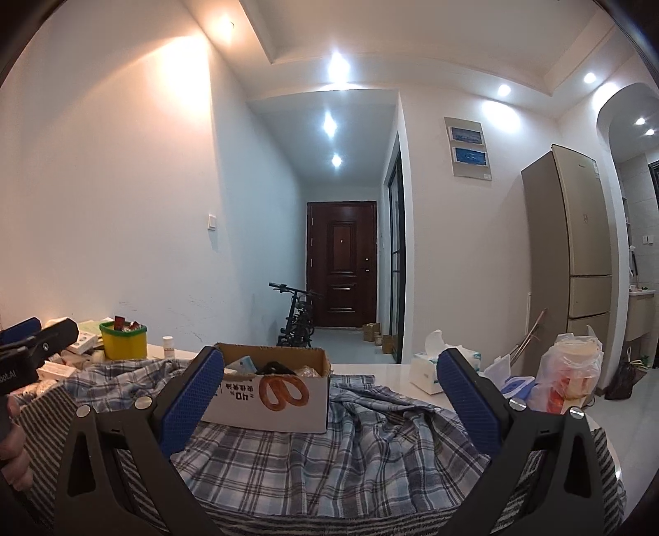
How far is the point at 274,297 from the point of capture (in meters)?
2.714

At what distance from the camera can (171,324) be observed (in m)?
1.066

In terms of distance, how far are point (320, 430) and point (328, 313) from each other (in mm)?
4014

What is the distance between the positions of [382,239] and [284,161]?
183.3 centimetres

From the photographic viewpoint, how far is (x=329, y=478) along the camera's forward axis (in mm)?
204

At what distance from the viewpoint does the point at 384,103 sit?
174.6 cm

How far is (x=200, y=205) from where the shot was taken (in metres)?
1.305

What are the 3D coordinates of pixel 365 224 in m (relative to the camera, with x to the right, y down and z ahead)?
(0.625, -0.862, 4.239)

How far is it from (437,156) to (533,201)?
0.801m

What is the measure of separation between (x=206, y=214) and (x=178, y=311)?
0.609 metres

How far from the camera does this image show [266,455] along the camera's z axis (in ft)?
0.831

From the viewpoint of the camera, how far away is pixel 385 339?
10.014 feet

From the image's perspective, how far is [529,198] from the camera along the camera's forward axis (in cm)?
136.4

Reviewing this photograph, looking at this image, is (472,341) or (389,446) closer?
(389,446)

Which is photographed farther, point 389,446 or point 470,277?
point 470,277

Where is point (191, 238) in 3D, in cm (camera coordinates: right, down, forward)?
(-75.5, -20.7, 124.7)

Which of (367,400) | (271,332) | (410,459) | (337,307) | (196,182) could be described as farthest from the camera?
(337,307)

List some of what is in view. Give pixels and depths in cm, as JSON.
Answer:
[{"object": "open white cardboard box", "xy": [272, 392], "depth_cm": 30.9}]
